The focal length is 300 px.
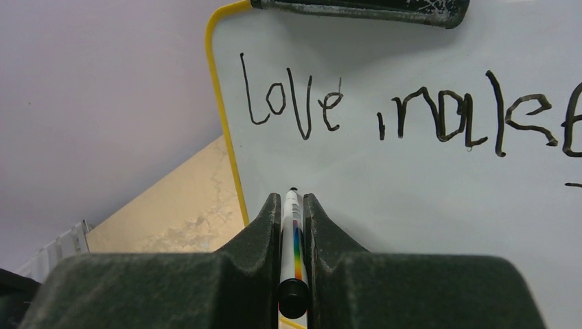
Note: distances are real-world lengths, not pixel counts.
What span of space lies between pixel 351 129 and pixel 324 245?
0.344 feet

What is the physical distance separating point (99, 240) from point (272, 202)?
515mm

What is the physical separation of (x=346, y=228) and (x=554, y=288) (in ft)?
0.365

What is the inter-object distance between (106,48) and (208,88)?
188 mm

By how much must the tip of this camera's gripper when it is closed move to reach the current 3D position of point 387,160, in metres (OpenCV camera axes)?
(0.054, -0.031, 0.022)

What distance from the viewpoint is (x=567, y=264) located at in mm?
136

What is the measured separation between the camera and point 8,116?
44.0 cm

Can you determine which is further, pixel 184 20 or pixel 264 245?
pixel 184 20

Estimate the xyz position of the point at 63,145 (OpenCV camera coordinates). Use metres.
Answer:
(-0.393, -0.039, 0.496)

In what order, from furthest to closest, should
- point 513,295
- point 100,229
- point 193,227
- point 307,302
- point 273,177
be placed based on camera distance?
point 100,229
point 193,227
point 273,177
point 307,302
point 513,295

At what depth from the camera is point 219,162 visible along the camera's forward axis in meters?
0.564

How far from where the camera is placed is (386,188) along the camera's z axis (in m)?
0.177

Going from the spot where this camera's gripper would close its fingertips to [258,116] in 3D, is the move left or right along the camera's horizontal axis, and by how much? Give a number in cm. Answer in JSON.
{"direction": "left", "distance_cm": 2.6}

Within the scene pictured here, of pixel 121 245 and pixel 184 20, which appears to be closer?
pixel 121 245

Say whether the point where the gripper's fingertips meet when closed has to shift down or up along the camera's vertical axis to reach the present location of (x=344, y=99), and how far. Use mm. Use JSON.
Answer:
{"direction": "up", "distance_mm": 66}

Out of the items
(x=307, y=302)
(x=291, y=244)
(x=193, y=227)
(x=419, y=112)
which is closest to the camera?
(x=307, y=302)

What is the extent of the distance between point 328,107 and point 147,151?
0.513 meters

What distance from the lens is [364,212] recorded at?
19.2 centimetres

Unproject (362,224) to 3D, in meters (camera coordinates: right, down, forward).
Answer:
(0.043, 0.037, 0.196)

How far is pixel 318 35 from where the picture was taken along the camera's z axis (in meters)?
0.167

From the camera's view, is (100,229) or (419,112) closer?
(419,112)

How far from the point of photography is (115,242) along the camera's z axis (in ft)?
1.614

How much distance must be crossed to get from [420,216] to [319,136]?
77 mm

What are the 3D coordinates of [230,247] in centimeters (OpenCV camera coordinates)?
(-1.9, 2.2, 8.5)

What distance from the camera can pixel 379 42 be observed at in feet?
0.494

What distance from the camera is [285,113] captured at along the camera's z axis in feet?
0.657

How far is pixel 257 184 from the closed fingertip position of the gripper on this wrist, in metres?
0.100
